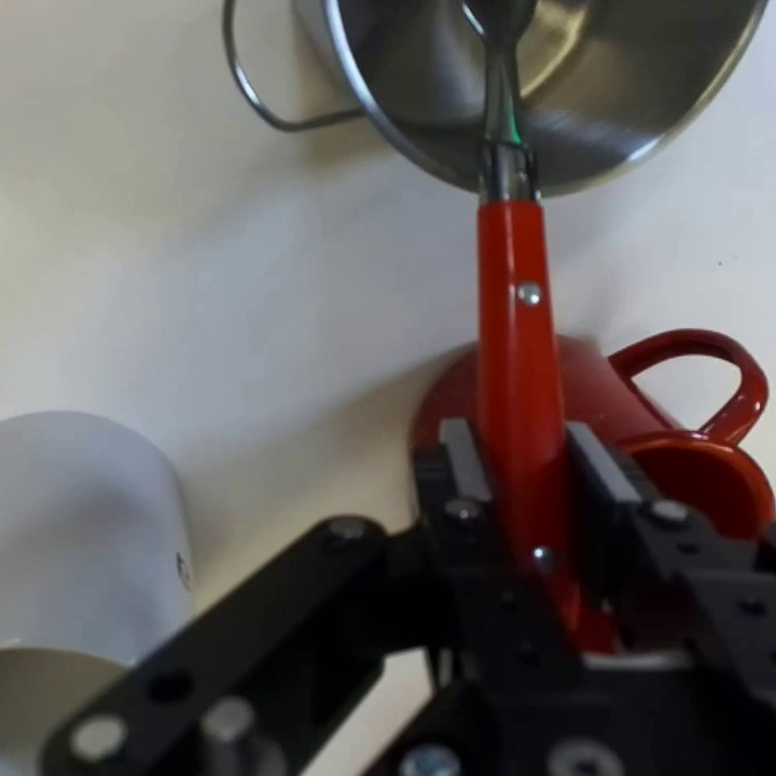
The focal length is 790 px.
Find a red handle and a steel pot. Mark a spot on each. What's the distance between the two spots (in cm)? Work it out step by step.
Red handle: at (518, 354), depth ≈ 15.6 cm
Steel pot: at (628, 60), depth ≈ 19.8 cm
Offset in the image plane ≈ 8.3 cm
Depth offset = 19.8 − 15.6 = 4.2 cm
Straight-line distance = √(offset in the image plane² + depth offset²) = √(8.3² + 4.2²) = 9.3 cm
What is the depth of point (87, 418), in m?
0.246
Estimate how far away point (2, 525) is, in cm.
19.5
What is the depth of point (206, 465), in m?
0.265
